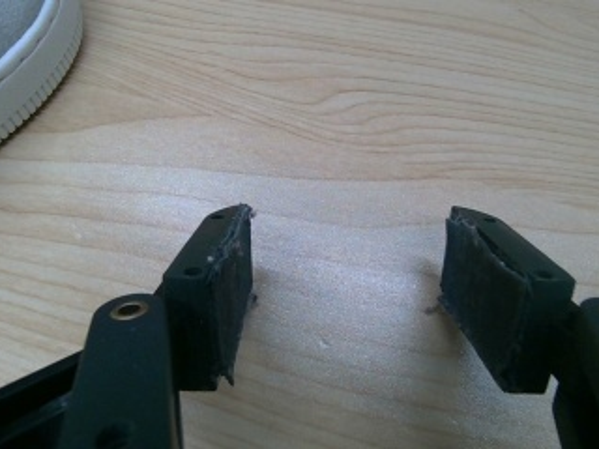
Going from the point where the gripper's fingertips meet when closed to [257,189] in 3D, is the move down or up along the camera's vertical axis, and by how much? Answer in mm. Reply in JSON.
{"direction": "up", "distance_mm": 19}

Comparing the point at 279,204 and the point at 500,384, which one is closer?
the point at 500,384

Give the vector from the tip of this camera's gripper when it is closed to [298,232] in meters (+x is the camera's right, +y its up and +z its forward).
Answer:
(-0.013, 0.006, 0.003)

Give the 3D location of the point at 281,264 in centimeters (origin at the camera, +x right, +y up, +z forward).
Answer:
(-0.5, -1.1, 11.0)

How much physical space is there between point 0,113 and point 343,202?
108mm

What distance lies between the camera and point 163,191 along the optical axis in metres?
0.12

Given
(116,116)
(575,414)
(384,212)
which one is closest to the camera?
(575,414)

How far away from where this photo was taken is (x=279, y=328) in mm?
102

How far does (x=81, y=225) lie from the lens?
118mm

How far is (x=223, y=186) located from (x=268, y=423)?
0.219 feet

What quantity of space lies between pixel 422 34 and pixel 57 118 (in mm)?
136

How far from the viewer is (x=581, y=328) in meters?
0.06

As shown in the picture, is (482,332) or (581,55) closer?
(482,332)

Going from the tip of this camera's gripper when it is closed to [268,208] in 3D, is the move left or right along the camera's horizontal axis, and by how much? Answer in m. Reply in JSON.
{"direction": "left", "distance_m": 0.022}

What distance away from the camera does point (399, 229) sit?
0.376ft

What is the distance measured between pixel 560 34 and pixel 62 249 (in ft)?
0.63

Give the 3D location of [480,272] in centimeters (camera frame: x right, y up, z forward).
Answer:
(3.5, -0.9, 7.7)

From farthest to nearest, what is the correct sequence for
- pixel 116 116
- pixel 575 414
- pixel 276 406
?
pixel 116 116, pixel 276 406, pixel 575 414

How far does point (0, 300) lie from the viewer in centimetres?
10.8

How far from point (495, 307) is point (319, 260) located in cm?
4.9

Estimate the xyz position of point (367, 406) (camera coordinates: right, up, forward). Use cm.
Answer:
(1.6, -4.2, 9.2)

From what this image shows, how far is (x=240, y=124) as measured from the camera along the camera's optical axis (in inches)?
5.32

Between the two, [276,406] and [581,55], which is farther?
[581,55]

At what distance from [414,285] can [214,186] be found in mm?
65

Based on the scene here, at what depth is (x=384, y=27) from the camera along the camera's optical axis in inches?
6.26

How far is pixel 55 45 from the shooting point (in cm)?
13.8

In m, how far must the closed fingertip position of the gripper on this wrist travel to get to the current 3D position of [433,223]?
0.03
